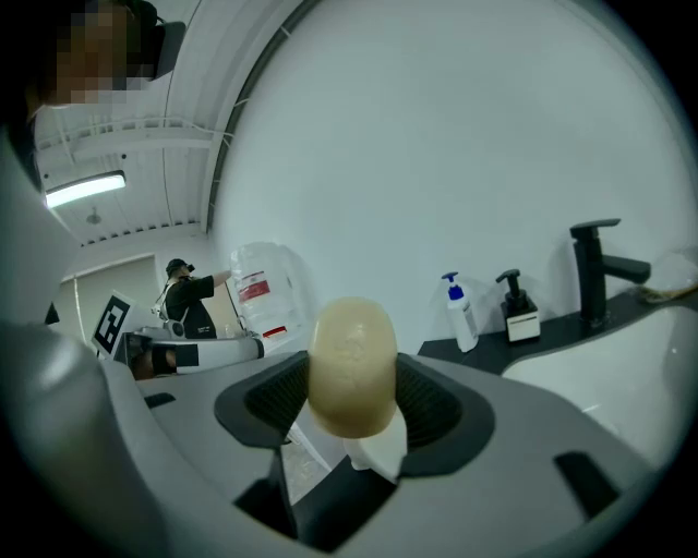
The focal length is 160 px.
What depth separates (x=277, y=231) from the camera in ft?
2.655

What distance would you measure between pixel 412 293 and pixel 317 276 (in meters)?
0.389

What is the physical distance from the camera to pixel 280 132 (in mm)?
636

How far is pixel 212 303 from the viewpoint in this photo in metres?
2.006

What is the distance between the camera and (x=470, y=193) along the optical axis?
282 mm

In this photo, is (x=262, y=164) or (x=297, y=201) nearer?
(x=297, y=201)

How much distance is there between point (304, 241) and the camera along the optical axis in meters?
0.673

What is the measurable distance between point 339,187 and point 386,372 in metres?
0.534

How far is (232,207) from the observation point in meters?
1.289

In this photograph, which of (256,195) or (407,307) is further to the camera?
(256,195)

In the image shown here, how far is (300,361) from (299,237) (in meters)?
0.666

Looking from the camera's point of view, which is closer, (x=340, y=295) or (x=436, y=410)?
(x=436, y=410)

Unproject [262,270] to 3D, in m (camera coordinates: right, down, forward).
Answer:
(-0.390, -0.023, 0.686)

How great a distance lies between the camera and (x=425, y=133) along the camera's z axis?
29.7 cm

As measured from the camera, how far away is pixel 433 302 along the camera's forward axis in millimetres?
393

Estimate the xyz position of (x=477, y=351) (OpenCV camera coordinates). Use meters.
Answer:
(0.268, 0.158, 0.275)

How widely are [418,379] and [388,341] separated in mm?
31
